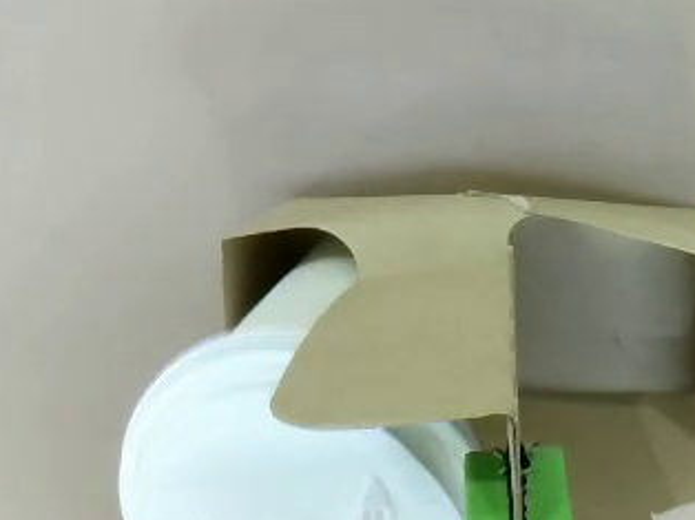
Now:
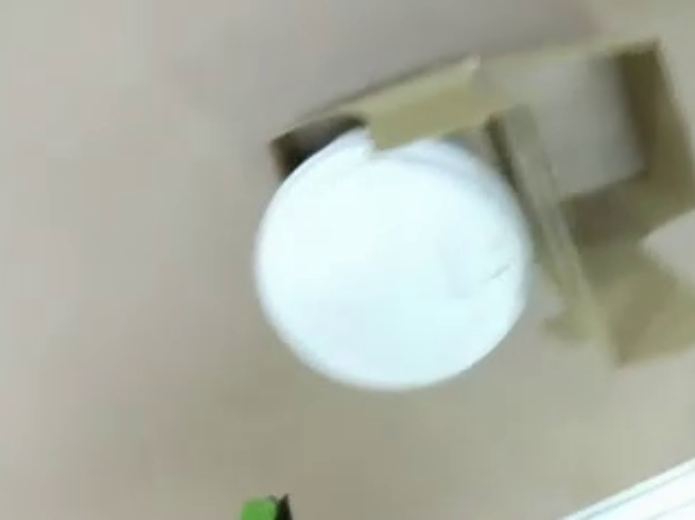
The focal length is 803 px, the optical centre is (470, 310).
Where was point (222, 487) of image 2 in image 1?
[80, 519]
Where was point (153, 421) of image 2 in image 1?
[29, 422]
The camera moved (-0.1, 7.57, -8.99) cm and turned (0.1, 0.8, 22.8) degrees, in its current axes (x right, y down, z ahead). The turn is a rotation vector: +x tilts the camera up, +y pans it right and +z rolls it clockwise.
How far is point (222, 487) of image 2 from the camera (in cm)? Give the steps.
Match in image 1: (80, 519)
Lens distortion: too large to triangulate
Estimated depth ≈ 47.1 cm
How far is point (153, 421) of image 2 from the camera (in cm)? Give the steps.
Match in image 1: (29, 422)
Lens distortion: too large to triangulate
Estimated depth ≈ 45.3 cm
